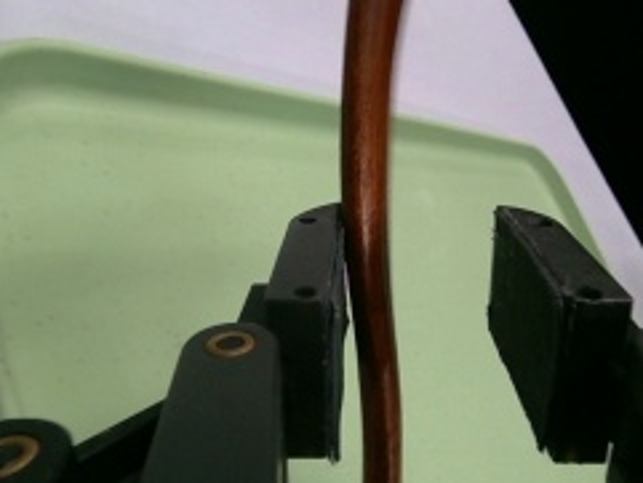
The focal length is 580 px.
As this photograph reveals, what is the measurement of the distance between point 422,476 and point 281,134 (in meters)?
0.119

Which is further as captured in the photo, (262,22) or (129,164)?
(262,22)

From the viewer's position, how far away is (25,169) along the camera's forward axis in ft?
0.426

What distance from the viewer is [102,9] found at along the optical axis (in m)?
0.170

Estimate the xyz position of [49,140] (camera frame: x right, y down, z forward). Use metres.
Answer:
(-0.062, -0.023, 0.137)

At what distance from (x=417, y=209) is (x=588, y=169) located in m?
0.361

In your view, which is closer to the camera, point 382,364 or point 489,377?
point 382,364

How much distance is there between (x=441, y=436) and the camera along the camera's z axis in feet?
0.624

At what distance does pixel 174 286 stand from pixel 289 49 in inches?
5.05

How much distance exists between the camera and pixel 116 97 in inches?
5.97

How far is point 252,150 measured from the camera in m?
0.185

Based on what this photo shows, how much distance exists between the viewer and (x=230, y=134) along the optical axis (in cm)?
18.0

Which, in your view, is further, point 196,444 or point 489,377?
point 489,377

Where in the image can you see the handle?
(369, 193)

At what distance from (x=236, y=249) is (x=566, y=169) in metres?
0.395

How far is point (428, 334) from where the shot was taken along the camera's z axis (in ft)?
0.691

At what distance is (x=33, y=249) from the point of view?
0.123m

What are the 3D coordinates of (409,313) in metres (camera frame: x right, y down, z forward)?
(0.032, 0.026, 0.208)
